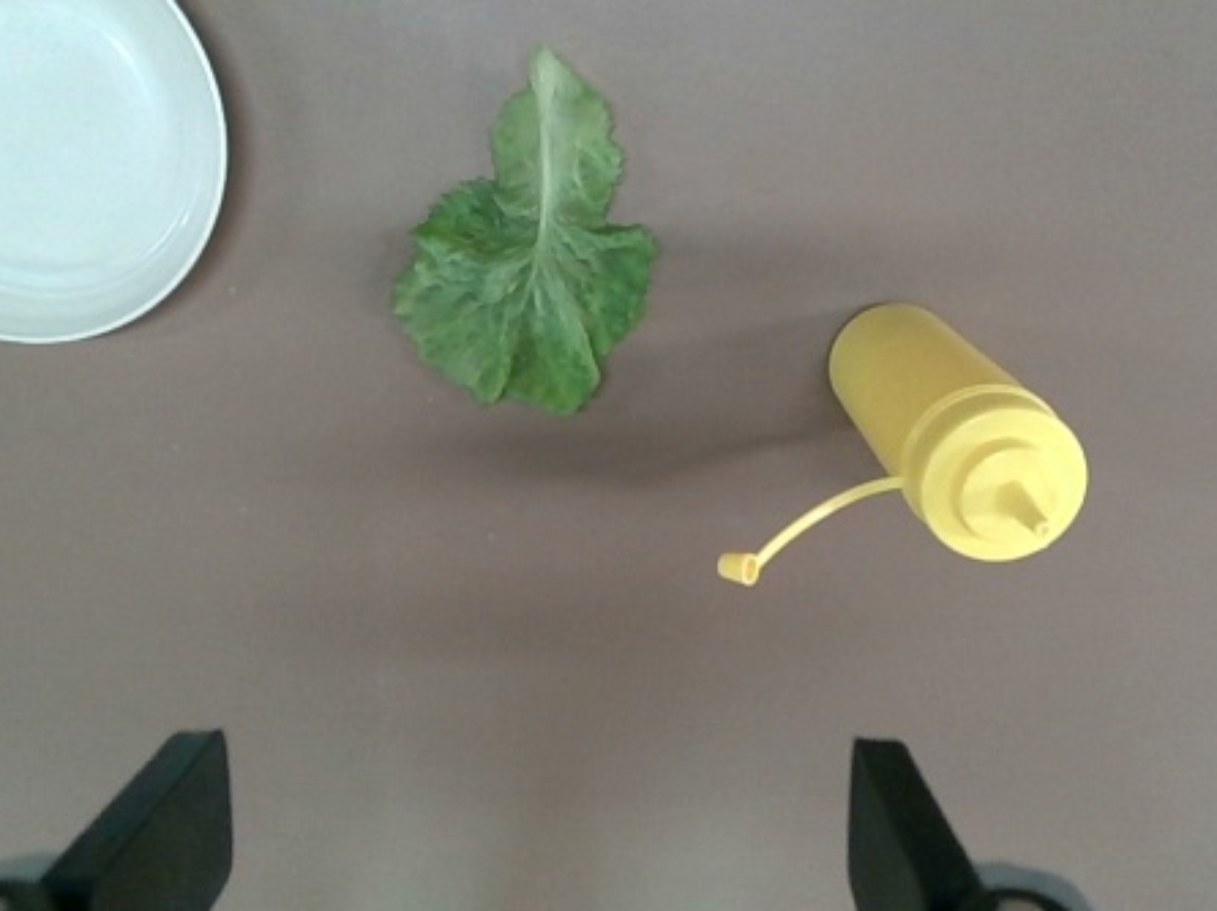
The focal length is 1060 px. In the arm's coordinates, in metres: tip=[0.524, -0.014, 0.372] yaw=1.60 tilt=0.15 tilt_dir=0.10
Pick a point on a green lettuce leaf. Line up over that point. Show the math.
Green lettuce leaf: at (519, 293)
Spot straight below the gripper: (581, 305)
Error right in the picture ≈ -0.029 m
Error up in the picture ≈ 0.007 m
Picture right, in the arm's axes = (cos(yaw), sin(yaw)) = (cos(1.60), sin(1.60)) = (-0.029, 1.000)
Picture up, in the arm's axes = (-sin(yaw), cos(yaw)) = (-1.000, -0.029)
Move = error right * picture right + error up * picture up = -0.029 * (-0.029, 1.000) + 0.007 * (-1.000, -0.029) = (-0.006, -0.029) m
Target = tip + move = (0.524, -0.014) + (-0.006, -0.029) = (0.518, -0.043) m
Length of the move = sqrt((-0.006)^2 + (-0.029)^2) = 0.030 m
Already lined up (within 0.02 m)? 0.030 >= 0.02, so no
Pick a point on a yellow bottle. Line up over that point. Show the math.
Yellow bottle: at (986, 465)
Spot straight below the gripper: (581, 305)
Error right in the picture ≈ 0.145 m
Error up in the picture ≈ -0.029 m
Picture right, in the arm's axes = (cos(yaw), sin(yaw)) = (cos(1.60), sin(1.60)) = (-0.029, 1.000)
Picture up, in the arm's axes = (-sin(yaw), cos(yaw)) = (-1.000, -0.029)
Move = error right * picture right + error up * picture up = 0.145 * (-0.029, 1.000) + (-0.029) * (-1.000, -0.029) = (0.025, 0.146) m
Target = tip + move = (0.524, -0.014) + (0.025, 0.146) = (0.549, 0.132) m
Length of the move = sqrt(0.025^2 + 0.146^2) = 0.148 m
Already lined up (within 0.02 m)? 0.148 >= 0.02, so no
